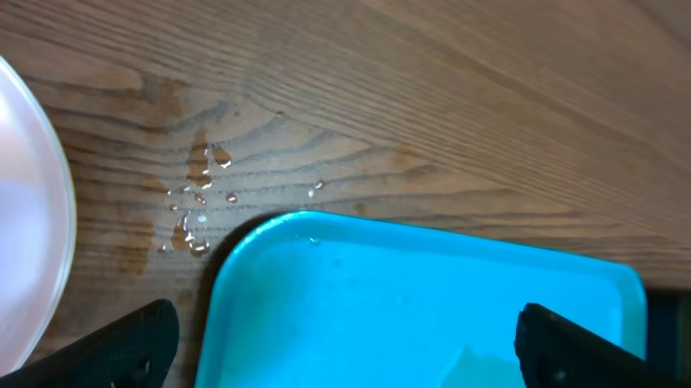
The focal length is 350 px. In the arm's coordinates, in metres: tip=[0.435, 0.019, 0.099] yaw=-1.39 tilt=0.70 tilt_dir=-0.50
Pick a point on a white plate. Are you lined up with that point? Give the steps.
White plate: pixel (37, 193)
Where the gripper would land if lowered vertically: (257, 269)
Error right in the image ≈ -0.090 m
Error up in the image ≈ 0.036 m
Image right, in the arm's axes = (cos(yaw), sin(yaw)) = (cos(-1.39), sin(-1.39)) = (0.180, -0.984)
Image up, in the arm's axes = (-sin(yaw), cos(yaw)) = (0.984, 0.180)
Move = error right × image right + error up × image up = -0.090 × (0.180, -0.984) + 0.036 × (0.984, 0.180) = (0.019, 0.095) m
Goal = tip + move = (0.435, 0.019) + (0.019, 0.095) = (0.454, 0.114) m
Distance to move = √(0.019² + 0.095²) = 0.097 m
Lined up (within 0.02 m)? 0.097 ≥ 0.02, so no
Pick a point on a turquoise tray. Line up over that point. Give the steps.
Turquoise tray: pixel (361, 302)
Where the gripper would land if lowered vertically: (257, 269)
Error right in the image ≈ 0.065 m
Error up in the image ≈ -0.024 m
Image right, in the arm's axes = (cos(yaw), sin(yaw)) = (cos(-1.39), sin(-1.39)) = (0.180, -0.984)
Image up, in the arm's axes = (-sin(yaw), cos(yaw)) = (0.984, 0.180)
Move = error right × image right + error up × image up = 0.065 × (0.180, -0.984) + (-0.024) × (0.984, 0.180) = (-0.012, -0.068) m
Goal = tip + move = (0.435, 0.019) + (-0.012, -0.068) = (0.423, -0.049) m
Distance to move = √((-0.012)² + (-0.068)²) = 0.069 m
Already lined up (within 0.02 m)? 0.069 ≥ 0.02, so no
